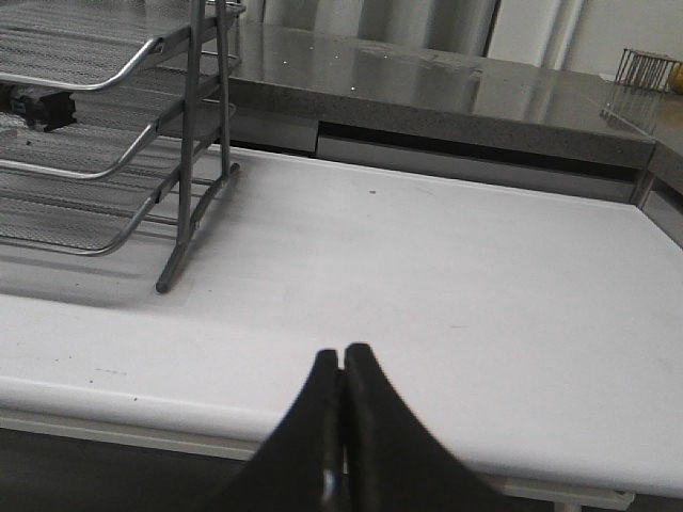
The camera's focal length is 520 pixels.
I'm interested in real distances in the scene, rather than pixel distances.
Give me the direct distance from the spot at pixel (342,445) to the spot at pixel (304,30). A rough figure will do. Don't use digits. one hundred twenty-four centimetres
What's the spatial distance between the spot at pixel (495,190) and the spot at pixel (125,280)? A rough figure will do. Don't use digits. fifty-one centimetres
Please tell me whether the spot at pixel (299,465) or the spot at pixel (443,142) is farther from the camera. the spot at pixel (443,142)
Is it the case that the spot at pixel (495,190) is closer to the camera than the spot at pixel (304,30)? yes
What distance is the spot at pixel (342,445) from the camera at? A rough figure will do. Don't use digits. eight centimetres
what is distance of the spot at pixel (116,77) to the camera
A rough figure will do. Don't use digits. thirty-four centimetres
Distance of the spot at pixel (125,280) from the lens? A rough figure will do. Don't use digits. forty-three centimetres
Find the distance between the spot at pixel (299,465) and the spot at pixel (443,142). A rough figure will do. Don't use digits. seventy centimetres
